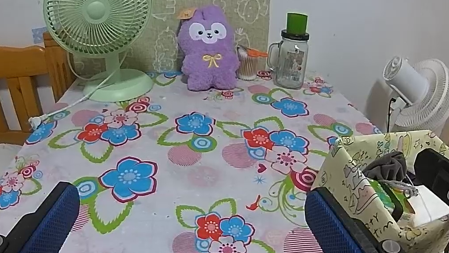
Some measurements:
Q: Suppose a sheet of paper hides the photo's right half. Would most of the pale yellow fabric box at <343, 165> be hidden?
A: yes
Q: Relative to the pale yellow fabric box at <343, 165>, is the camera's pointing error a leftward one?
A: yes
